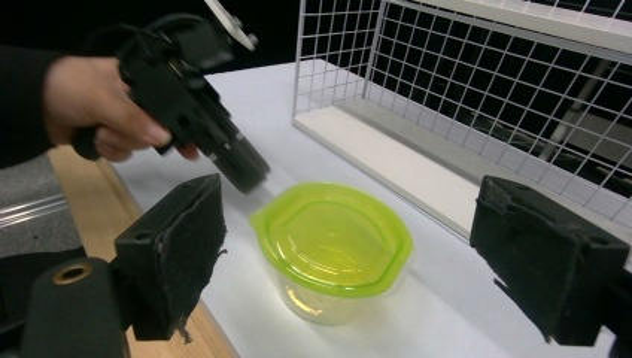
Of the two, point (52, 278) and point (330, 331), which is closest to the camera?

point (52, 278)

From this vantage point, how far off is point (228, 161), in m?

0.256 meters

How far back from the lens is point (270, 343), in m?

0.221 meters

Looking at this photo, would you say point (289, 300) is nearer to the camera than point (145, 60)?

no

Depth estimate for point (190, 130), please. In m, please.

0.232 meters

